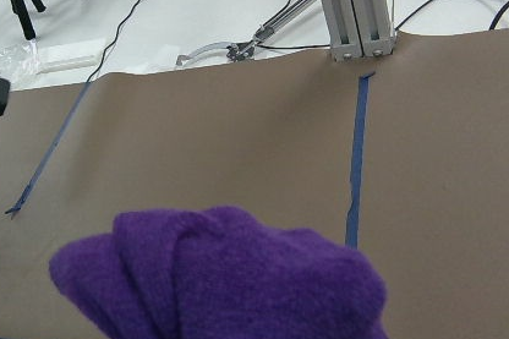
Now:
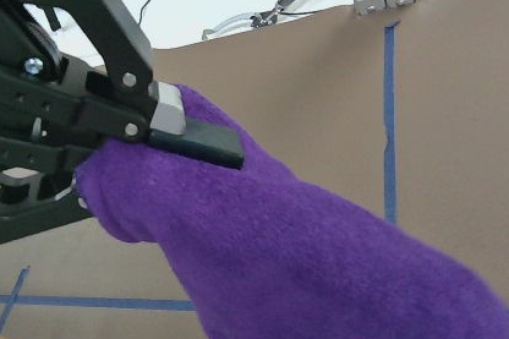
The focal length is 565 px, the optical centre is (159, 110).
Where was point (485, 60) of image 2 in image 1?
[458, 124]
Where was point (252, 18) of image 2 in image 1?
[229, 48]
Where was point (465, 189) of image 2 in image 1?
[428, 263]
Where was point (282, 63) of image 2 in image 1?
[252, 103]
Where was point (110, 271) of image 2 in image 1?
[52, 314]
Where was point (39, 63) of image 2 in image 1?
moved
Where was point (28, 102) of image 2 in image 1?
moved
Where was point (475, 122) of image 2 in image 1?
[443, 191]
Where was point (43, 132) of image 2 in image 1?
moved
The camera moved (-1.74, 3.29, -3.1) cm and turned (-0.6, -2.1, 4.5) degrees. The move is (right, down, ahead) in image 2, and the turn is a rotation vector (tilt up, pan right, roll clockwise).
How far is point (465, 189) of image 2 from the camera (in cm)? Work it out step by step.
In image 1: (428, 263)
Lens distortion: small
Corrected for the turn = (428, 263) rotated by (0.6, 2.1, -4.5) degrees = (464, 237)
Shift in y = 237 - 189 = 48 px
Pixels from centre = 237 - 110 = 127 px
Depth = (focal length * move down - pixels from centre * move ahead) / shift = (565 * 3.29 - 127 * (-3.1)) / 48 = (1858.85 - (-393.7)) / 48 = 2252.55 / 48 = 46.9 cm
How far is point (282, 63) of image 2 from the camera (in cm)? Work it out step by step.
In image 1: (252, 103)
Lens distortion: small
Corrected for the turn = (252, 103) rotated by (0.6, 2.1, -4.5) degrees = (272, 89)
Shift in y = 89 - 63 = 26 px
Pixels from centre = 89 - 110 = -21 px
Depth = (focal length * move down - pixels from centre * move ahead) / shift = (565 * 3.29 - (-21) * (-3.1)) / 26 = (1858.85 - 65.1) / 26 = 1793.75 / 26 = 69.0 cm
